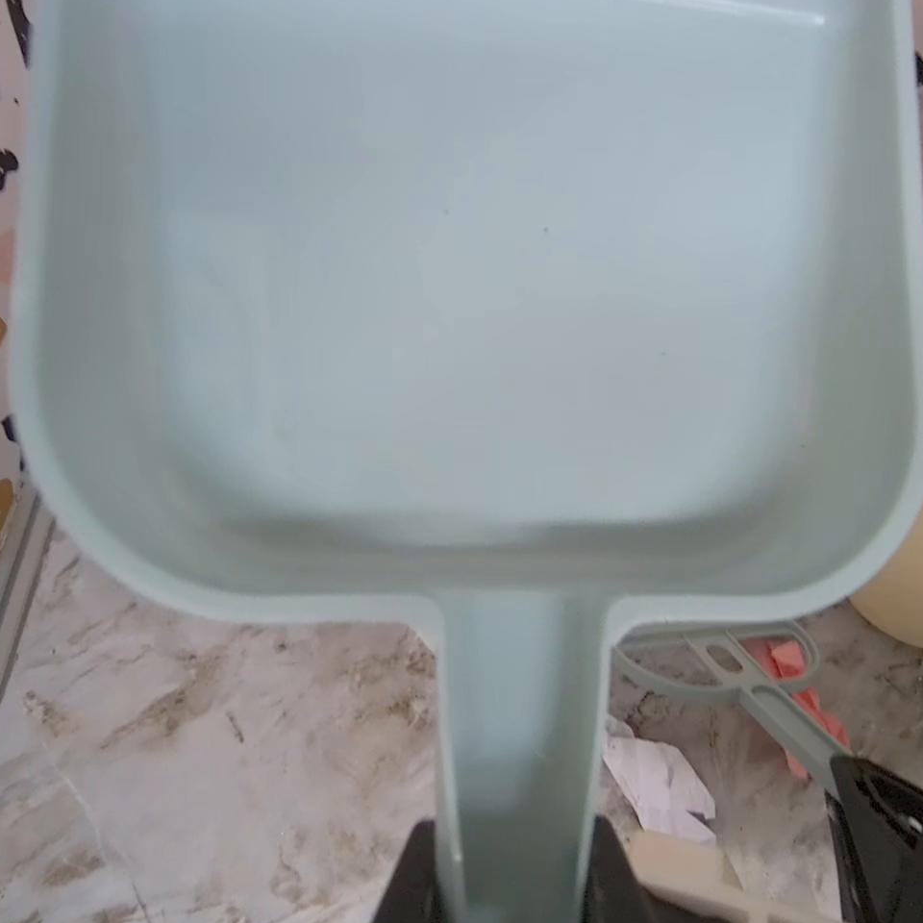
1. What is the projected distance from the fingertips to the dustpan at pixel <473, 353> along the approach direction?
Looks like 4.4 centimetres.
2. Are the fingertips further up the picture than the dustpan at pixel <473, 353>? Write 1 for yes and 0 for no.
0.
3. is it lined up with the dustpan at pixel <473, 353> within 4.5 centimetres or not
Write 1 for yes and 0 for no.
0
